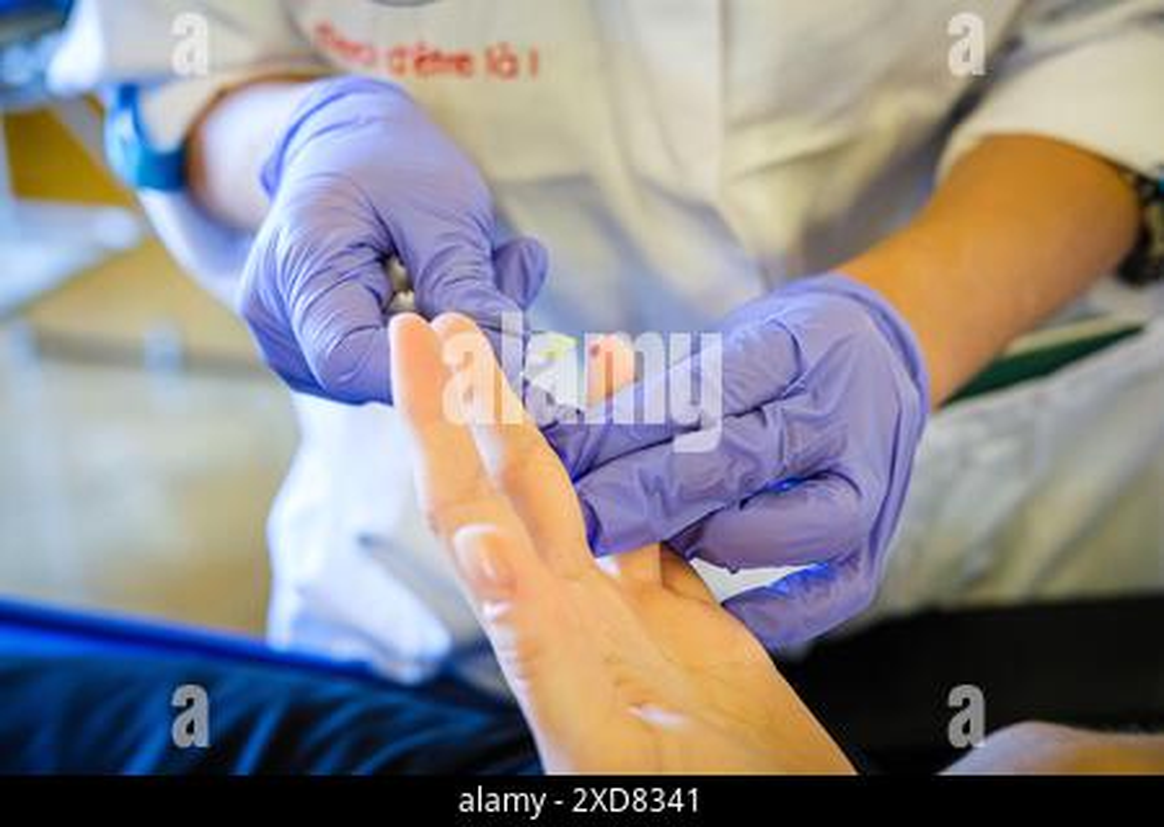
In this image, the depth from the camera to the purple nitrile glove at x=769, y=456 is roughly 78 cm.
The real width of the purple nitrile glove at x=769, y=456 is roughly 12 cm.
